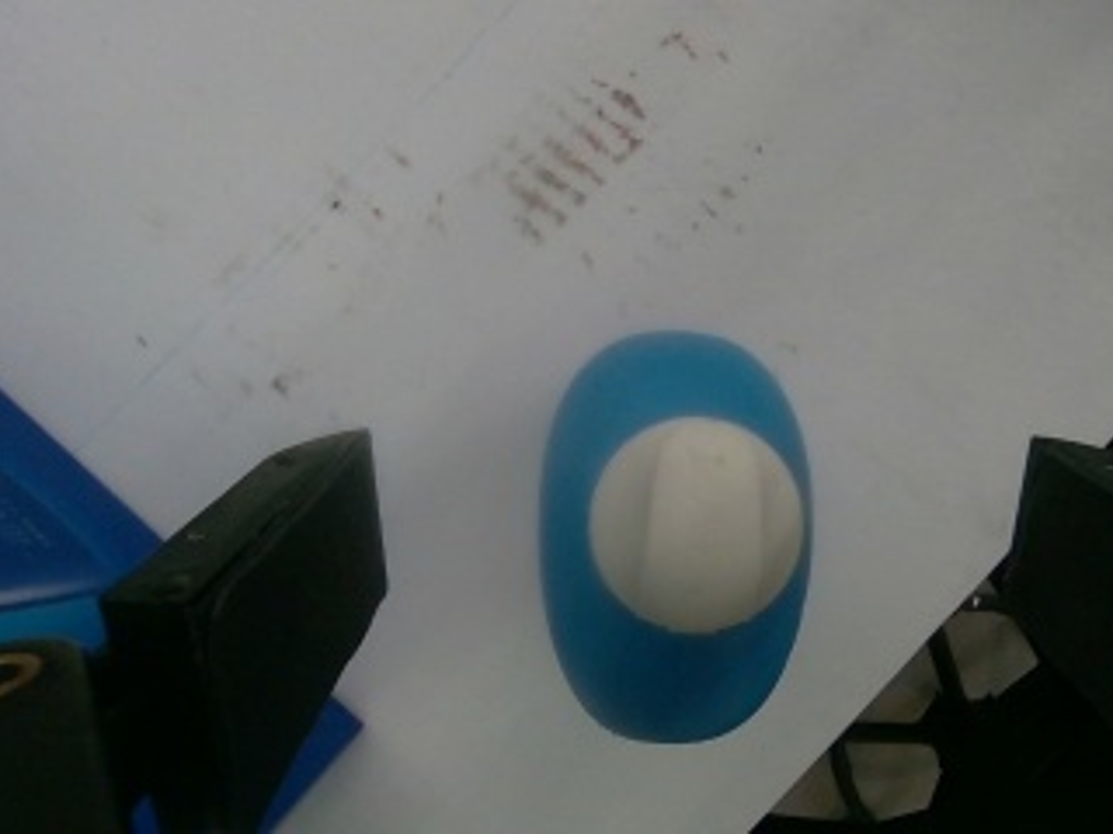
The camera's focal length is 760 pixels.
true width of the single white cap seen at column 697, row 522 = 0.031 m
range to the single white cap seen at column 697, row 522 = 0.106 m
